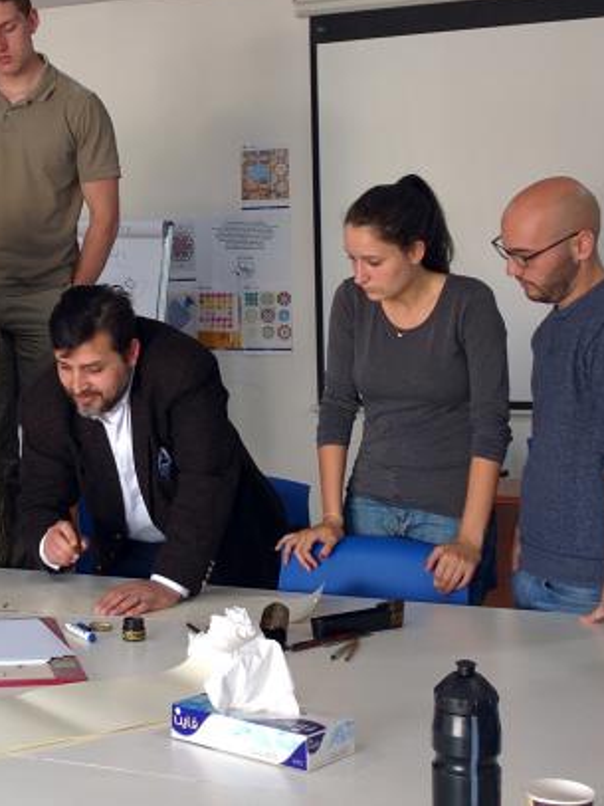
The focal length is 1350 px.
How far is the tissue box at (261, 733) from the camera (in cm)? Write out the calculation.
Edges: (170, 716), (353, 749)
Real size ~ 23.7 cm
Size in pixels = sqrt((353 - 170)**2 + (749 - 716)**2) = 186 px
Depth = focal length * real size / size in pixels = 1350 * 23.7 / 186 = 172.0 cm
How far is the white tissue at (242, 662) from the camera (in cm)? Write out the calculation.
Edges: (183, 664), (288, 664)
Real size ~ 13.9 cm
Size in pixels = 288 - 183 = 105 px
Depth = focal length * real size / size in pixels = 1350 * 13.9 / 105 = 178.7 cm
